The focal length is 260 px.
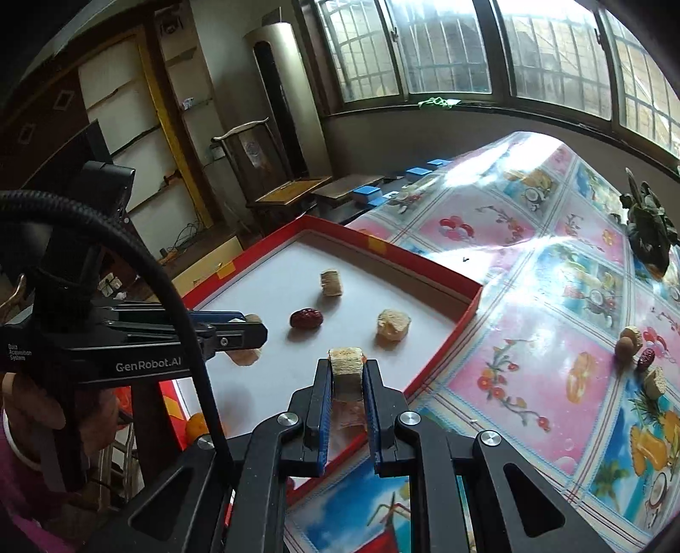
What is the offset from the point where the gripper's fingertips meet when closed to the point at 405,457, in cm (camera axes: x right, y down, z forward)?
(1.7, 0.9, -6.4)

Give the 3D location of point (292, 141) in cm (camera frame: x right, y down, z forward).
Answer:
(-35.0, -113.0, 157.4)

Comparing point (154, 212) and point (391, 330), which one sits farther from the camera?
point (154, 212)

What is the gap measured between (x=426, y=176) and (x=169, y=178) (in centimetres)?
188.5

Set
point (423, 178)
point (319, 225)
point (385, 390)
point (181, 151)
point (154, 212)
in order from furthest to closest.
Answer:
point (154, 212), point (181, 151), point (423, 178), point (319, 225), point (385, 390)

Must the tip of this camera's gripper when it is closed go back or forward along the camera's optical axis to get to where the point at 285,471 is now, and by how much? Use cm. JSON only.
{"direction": "back", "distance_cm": 6.4}

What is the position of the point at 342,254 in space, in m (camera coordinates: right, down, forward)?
(0.000, -0.058, 0.315)

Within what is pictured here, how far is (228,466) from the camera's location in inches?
2.40

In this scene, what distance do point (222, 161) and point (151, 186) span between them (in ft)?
1.90

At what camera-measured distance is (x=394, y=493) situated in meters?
0.13

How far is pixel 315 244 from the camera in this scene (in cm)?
34.6

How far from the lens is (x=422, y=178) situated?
1.260 feet

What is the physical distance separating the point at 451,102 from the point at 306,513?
161.4cm

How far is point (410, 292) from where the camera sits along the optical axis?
0.817ft

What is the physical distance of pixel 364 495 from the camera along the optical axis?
0.14 m

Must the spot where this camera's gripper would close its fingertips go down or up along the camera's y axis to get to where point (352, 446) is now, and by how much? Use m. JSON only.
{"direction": "down", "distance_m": 0.048}

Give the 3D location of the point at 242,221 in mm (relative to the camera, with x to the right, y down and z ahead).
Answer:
(-738, -597, 1778)

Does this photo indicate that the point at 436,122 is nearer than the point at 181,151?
Yes

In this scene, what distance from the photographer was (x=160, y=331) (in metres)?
0.11

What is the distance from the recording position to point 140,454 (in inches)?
6.44

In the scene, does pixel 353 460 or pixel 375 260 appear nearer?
pixel 353 460

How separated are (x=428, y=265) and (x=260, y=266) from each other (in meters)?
0.22

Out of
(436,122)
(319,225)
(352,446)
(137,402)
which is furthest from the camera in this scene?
(436,122)

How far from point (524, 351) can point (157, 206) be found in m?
2.17

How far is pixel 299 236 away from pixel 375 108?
1.53 metres

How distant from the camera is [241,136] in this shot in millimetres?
1337

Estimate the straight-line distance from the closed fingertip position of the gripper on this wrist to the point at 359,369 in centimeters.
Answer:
1.7
